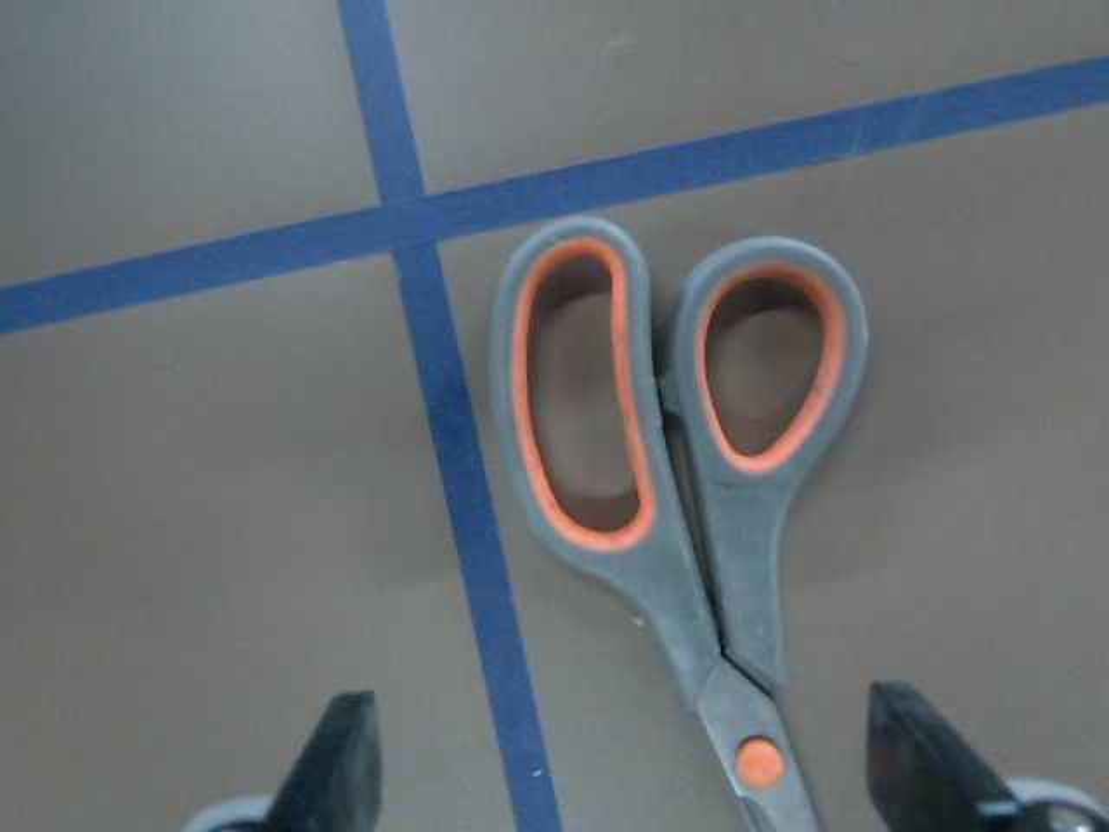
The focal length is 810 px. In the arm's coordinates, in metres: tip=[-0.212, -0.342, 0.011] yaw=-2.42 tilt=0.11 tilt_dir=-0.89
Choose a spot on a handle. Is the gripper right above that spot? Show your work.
Handle: pixel (645, 559)
Where the gripper would land: (612, 679)
Gap right in the picture: about 0.006 m
Gap up in the picture: about 0.028 m
Picture right, in the arm's axes = (cos(yaw), sin(yaw)) = (cos(-2.42), sin(-2.42)) = (-0.751, -0.661)
Picture up, in the arm's axes = (-sin(yaw), cos(yaw)) = (0.661, -0.751)
Move = gap right * picture right + gap up * picture up = 0.006 * (-0.751, -0.661) + 0.028 * (0.661, -0.751) = (0.014, -0.025) m
Target = tip + move = (-0.212, -0.342) + (0.014, -0.025) = (-0.198, -0.367) m
Distance to move = sqrt(0.014^2 + (-0.025)^2) = 0.029 m
Lined up (within 0.02 m)? 0.029 >= 0.02, so no
